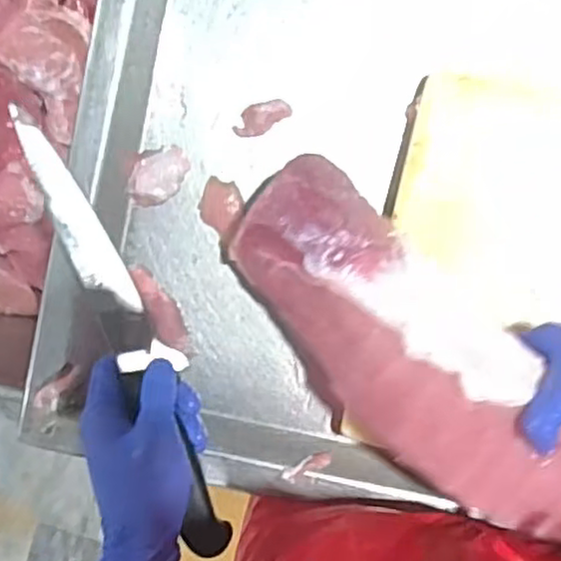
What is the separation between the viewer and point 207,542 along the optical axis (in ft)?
1.588

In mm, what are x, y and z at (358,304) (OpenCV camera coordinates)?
(54, 17, 469)

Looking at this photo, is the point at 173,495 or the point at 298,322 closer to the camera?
the point at 173,495

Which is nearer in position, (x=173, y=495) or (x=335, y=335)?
(x=173, y=495)

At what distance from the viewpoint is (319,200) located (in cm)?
47.9

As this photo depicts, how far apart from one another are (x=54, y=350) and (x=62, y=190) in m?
0.147

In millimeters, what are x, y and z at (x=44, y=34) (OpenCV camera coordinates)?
(-330, -344, 953)

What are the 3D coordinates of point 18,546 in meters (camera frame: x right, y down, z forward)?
(-0.575, 0.583, 1.557)

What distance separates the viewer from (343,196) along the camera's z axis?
0.497 meters

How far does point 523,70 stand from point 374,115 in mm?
126

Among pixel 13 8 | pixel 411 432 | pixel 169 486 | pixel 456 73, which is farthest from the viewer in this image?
pixel 13 8

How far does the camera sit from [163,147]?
22.21 inches

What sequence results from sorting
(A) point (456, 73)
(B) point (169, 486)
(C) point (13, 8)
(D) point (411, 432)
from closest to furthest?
1. (B) point (169, 486)
2. (D) point (411, 432)
3. (A) point (456, 73)
4. (C) point (13, 8)

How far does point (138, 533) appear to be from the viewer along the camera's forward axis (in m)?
0.425

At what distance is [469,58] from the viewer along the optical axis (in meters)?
0.547

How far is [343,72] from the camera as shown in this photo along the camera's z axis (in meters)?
0.561

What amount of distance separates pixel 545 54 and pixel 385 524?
1.268 ft

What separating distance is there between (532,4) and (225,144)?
277 millimetres

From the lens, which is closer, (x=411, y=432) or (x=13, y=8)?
(x=411, y=432)

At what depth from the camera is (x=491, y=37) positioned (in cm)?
54.7

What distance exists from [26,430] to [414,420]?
12.18 inches

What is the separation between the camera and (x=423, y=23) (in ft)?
1.809

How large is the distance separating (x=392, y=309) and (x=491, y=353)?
0.075 meters
